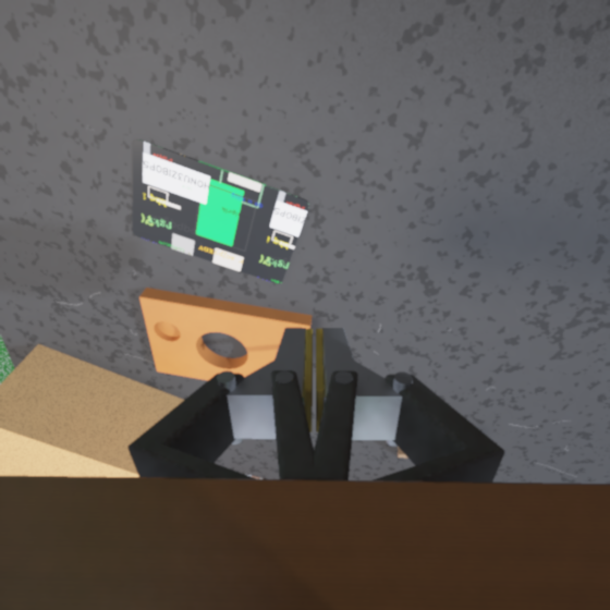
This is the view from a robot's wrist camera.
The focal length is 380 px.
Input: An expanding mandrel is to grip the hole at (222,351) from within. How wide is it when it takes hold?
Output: 3.5 cm
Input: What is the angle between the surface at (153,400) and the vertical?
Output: 0 degrees
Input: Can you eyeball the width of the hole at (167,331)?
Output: 1.7 cm
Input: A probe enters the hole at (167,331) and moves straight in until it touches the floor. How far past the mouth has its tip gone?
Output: 0.4 cm
